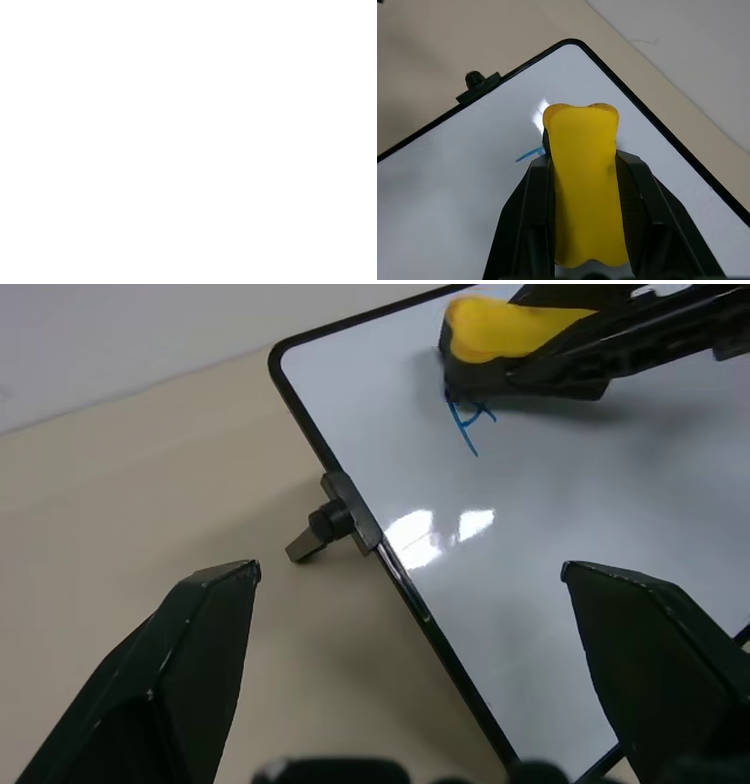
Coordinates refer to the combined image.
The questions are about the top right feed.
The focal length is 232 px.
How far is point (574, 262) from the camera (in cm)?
8.9
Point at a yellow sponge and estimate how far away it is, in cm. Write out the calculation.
Pixel: (582, 175)
Edges: (580, 107), (590, 259)
Size in the image = √((590 − 580)² + (259 − 107)²) = 152 px
Real size ≈ 6.1 cm
Depth = focal length × real size / size in the image = 232 × 6.1 / 152 = 9.3 cm
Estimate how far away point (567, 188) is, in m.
0.091
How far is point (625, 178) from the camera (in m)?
0.083
